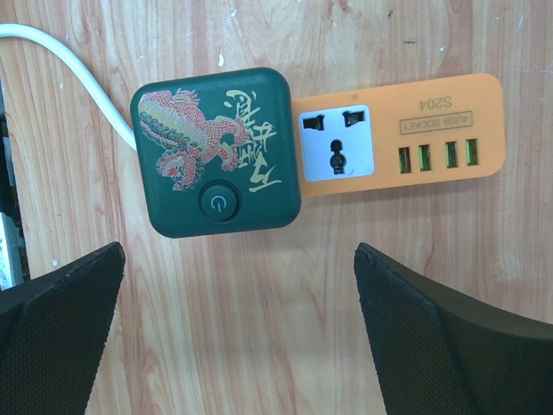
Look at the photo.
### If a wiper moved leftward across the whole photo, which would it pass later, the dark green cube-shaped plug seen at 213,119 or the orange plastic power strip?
the dark green cube-shaped plug

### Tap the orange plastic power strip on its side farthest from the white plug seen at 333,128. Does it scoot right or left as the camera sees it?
left

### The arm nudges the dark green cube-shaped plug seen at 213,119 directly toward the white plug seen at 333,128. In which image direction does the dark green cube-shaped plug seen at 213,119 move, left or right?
right

